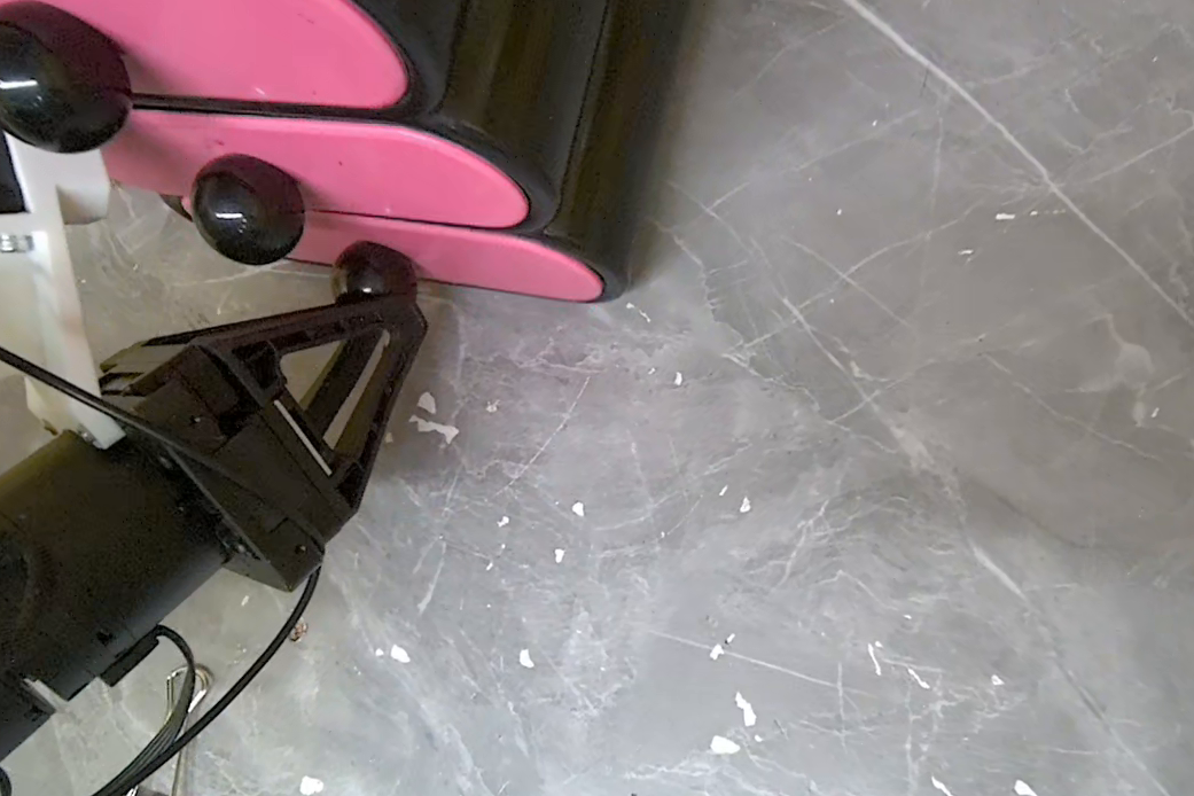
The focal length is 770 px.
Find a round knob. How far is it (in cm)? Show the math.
Pixel: (44, 67)
Endpoints: (17, 138), (77, 18)
Size in the image = sqrt((77 - 17)**2 + (138 - 18)**2) = 134 px
Real size ~ 3.0 cm
Depth = focal length * real size / size in the image = 770 * 3.0 / 134 = 17.2 cm
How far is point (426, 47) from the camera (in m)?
0.170
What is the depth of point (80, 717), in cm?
34.3
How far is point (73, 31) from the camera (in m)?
0.176
